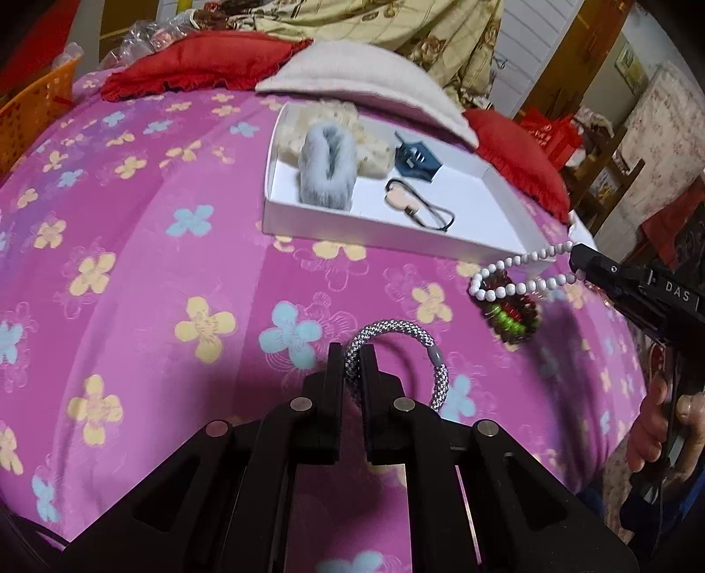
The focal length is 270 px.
> For the log: distance between the white box at 397,234 and point 133,206? Use inches. Answer in a sentence.
The distance is about 8.7 inches.
> Say the depth of the white box at 397,234. Use inches. Tell me briefly.
8.1 inches.
> How far back from the grey fuzzy scrunchie at 326,168 is the white pillow at 361,75 along the optical axis? Use inches. Tell me briefly.
7.1 inches, approximately.
> which is deeper the pink flowered bedspread at 154,265 or point 345,472
Tell me briefly.
Probably the pink flowered bedspread at 154,265.
> I'd like the distance from the camera to point 534,233. Use inches. Answer in a sentence.
It's roughly 11.9 inches from the lens.
